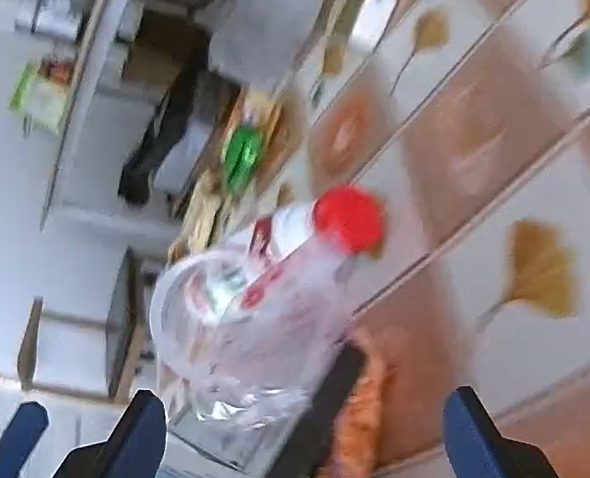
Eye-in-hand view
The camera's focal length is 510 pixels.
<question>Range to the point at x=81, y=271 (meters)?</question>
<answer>Estimated at 2.037 meters.</answer>
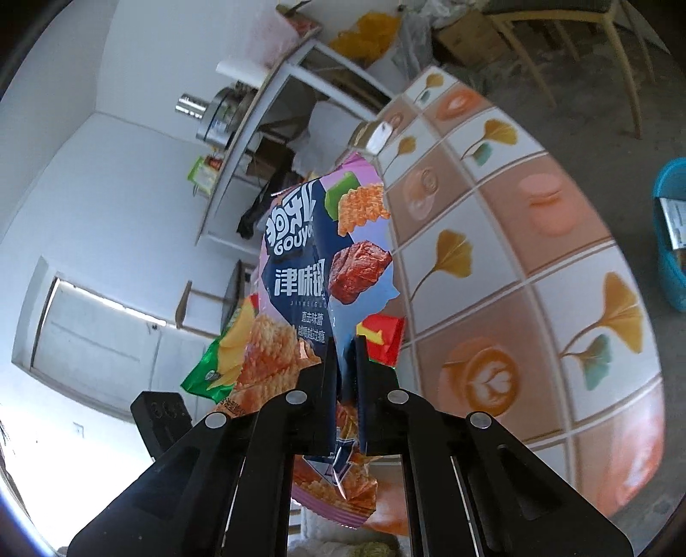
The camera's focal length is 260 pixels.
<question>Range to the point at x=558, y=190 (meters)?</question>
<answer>Estimated at 0.138 meters.</answer>
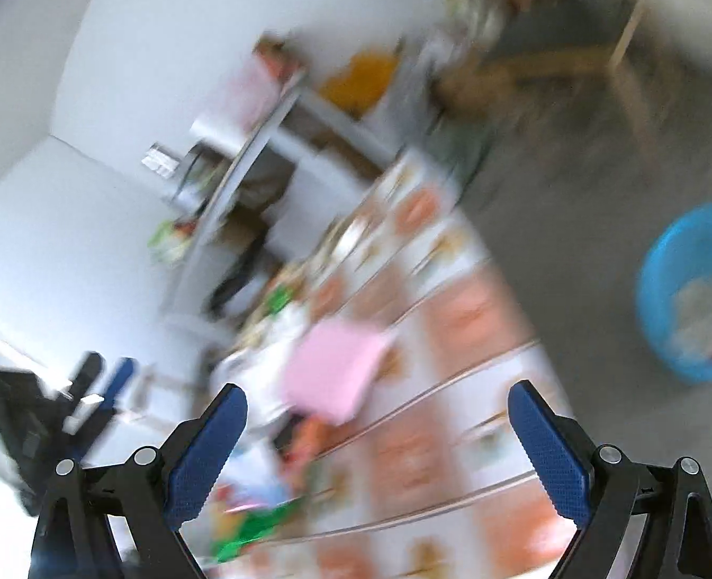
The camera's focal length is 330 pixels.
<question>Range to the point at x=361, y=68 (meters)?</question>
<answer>Estimated at 1.420 meters.</answer>
